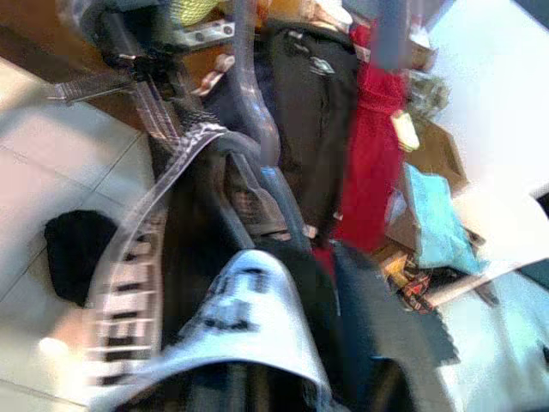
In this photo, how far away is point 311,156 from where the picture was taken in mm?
477

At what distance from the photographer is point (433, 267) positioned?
835 mm

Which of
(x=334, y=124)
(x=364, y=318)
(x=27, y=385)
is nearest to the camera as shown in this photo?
(x=364, y=318)

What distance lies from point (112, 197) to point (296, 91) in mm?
894

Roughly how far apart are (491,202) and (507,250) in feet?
0.485

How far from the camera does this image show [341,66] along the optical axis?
513mm

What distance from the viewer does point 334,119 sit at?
1.596 ft

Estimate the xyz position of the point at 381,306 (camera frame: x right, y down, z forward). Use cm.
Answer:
(2.3, 2.3, 7.5)

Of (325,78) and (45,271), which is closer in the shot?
(325,78)

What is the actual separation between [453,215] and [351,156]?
52.4cm

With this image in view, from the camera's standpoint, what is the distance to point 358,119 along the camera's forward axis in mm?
491

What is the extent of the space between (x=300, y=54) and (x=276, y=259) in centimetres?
45.6

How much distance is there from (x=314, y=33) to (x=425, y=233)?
530 mm

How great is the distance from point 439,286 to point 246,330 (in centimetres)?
91.4

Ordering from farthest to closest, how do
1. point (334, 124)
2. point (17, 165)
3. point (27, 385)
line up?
point (17, 165)
point (27, 385)
point (334, 124)

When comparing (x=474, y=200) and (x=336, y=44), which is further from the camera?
(x=474, y=200)

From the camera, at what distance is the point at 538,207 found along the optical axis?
34.00 inches

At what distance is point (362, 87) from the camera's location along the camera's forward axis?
488 millimetres

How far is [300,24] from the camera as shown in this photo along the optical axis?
52.8 cm

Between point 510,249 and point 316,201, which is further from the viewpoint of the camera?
point 510,249

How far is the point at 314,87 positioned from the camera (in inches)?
19.16

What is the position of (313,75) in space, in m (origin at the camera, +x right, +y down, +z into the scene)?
(0.057, -0.176, 0.491)

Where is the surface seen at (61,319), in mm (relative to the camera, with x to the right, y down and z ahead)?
(-530, 300, 875)
